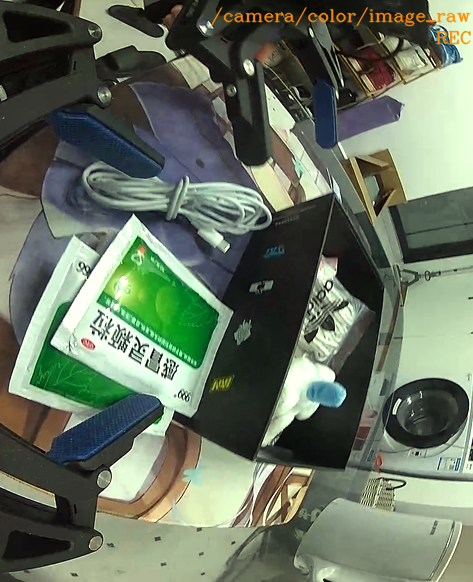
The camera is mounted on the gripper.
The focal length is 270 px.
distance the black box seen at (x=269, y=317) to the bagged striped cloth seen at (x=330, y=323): 7.6 cm
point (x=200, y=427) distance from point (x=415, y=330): 205.4 cm
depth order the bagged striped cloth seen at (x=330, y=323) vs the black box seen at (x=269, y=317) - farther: the bagged striped cloth
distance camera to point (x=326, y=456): 17.6 cm
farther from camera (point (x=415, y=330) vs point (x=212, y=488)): point (x=415, y=330)
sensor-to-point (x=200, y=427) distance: 12.8 cm
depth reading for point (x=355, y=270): 22.8 cm
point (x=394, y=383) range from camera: 52.5 cm
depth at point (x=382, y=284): 23.1 cm
